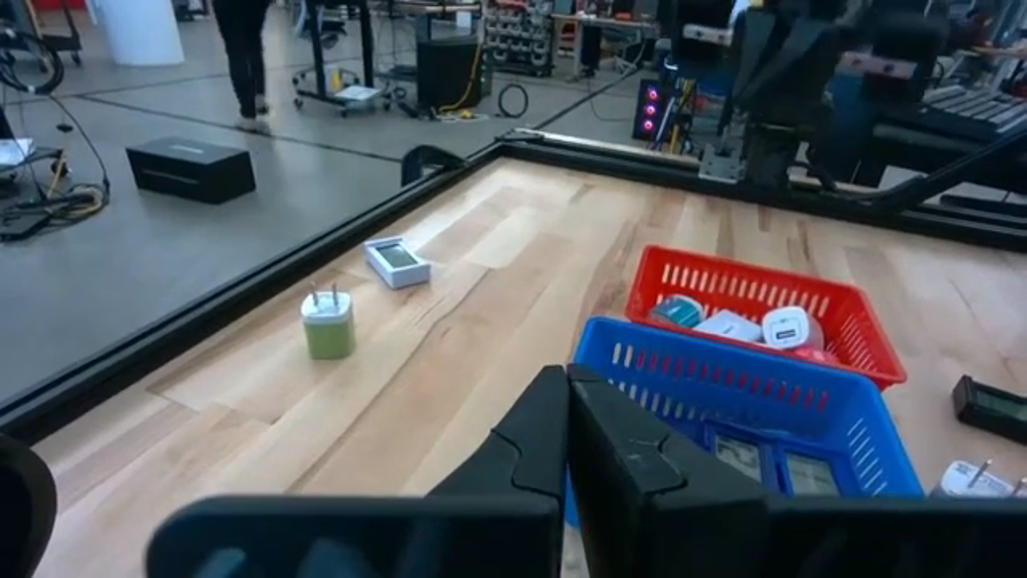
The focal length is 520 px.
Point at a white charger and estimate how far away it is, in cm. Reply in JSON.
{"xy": [793, 329], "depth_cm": 34.2}
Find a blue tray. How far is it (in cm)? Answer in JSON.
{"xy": [697, 379], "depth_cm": 29.5}
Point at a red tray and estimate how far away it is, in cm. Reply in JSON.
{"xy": [726, 283], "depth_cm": 38.4}
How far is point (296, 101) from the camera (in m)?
4.32
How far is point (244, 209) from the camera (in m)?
2.52
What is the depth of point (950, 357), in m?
0.40
